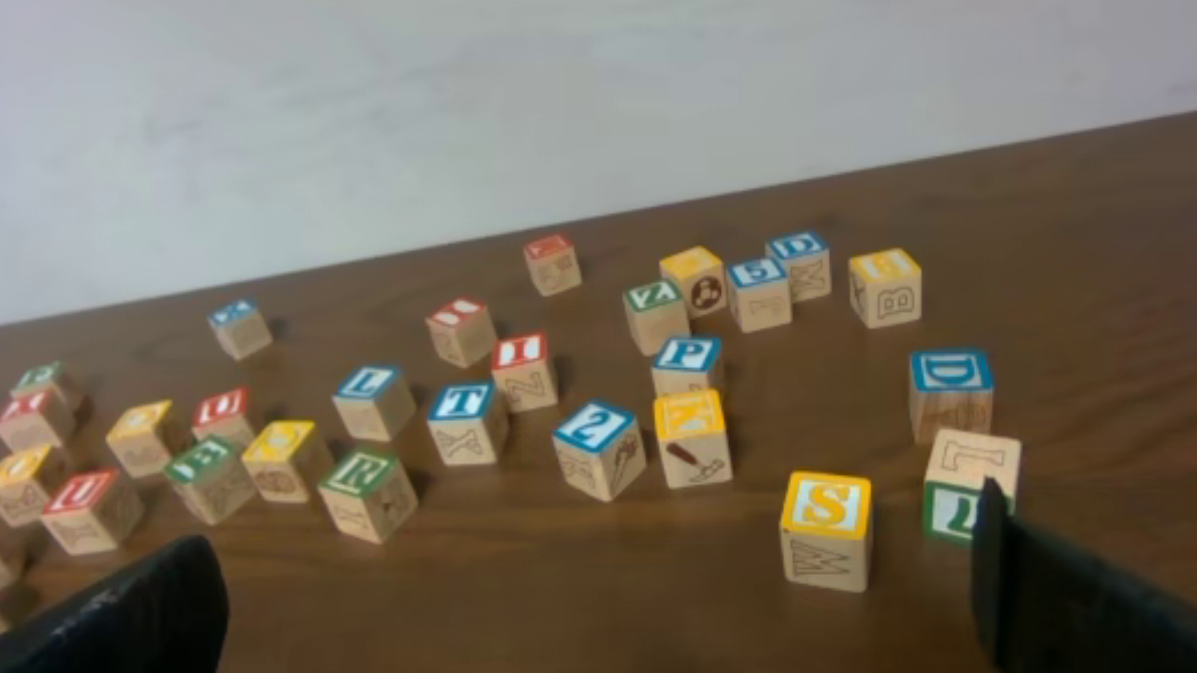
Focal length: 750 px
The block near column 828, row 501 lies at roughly 27.7 cm from the camera.
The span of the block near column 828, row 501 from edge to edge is 3.1 cm.
